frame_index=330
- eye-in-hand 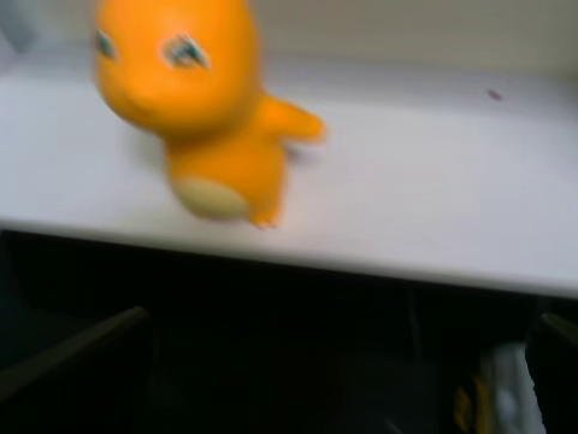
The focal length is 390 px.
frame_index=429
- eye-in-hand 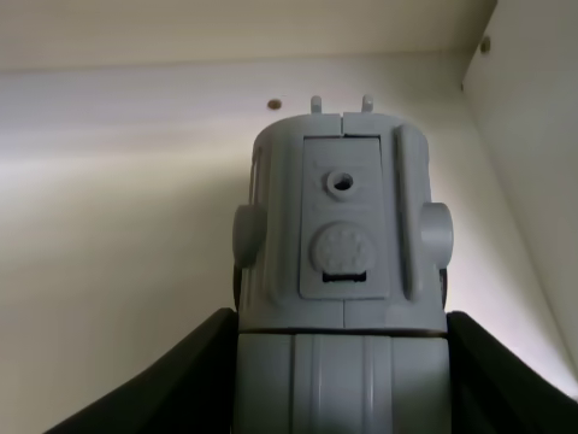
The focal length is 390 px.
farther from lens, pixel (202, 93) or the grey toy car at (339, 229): pixel (202, 93)
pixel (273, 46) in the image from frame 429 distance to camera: 21 cm
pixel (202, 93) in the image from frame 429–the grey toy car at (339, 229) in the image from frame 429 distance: 16 cm
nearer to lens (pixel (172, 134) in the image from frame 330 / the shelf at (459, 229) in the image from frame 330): pixel (172, 134) in the image from frame 330
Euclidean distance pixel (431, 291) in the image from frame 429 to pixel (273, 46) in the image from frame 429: 18 cm
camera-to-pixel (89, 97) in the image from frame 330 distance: 32 cm
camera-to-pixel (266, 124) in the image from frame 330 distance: 18 cm
